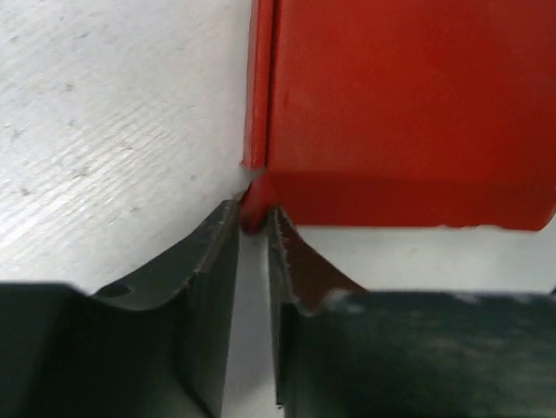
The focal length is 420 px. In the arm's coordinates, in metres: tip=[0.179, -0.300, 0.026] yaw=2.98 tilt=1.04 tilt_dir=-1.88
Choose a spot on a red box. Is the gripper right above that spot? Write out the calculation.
Red box: pixel (412, 76)
Where the gripper would land: (250, 213)
Error right in the picture ≈ 0.054 m
Error up in the picture ≈ 0.049 m
Picture right, in the arm's axes = (cos(yaw), sin(yaw)) = (cos(2.98), sin(2.98)) = (-0.987, 0.161)
Picture up, in the arm's axes = (-sin(yaw), cos(yaw)) = (-0.161, -0.987)
Move = error right * picture right + error up * picture up = 0.054 * (-0.987, 0.161) + 0.049 * (-0.161, -0.987) = (-0.061, -0.040) m
Target = tip + move = (0.179, -0.300) + (-0.061, -0.040) = (0.118, -0.340) m
Length of the move = sqrt((-0.061)^2 + (-0.040)^2) = 0.073 m
Lined up (within 0.02 m)? 0.073 >= 0.02, so no
